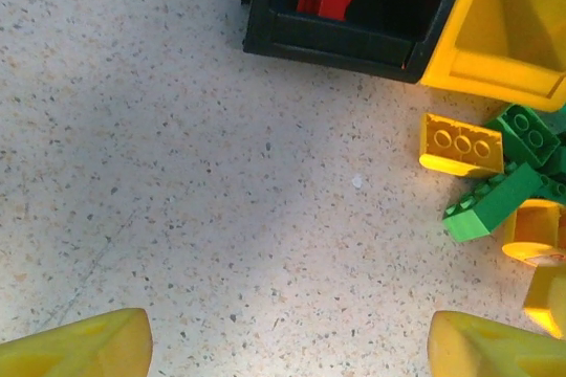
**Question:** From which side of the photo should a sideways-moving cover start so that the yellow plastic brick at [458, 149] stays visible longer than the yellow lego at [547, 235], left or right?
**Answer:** Right.

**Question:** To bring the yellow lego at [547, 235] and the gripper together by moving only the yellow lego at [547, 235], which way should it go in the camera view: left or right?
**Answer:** Left.

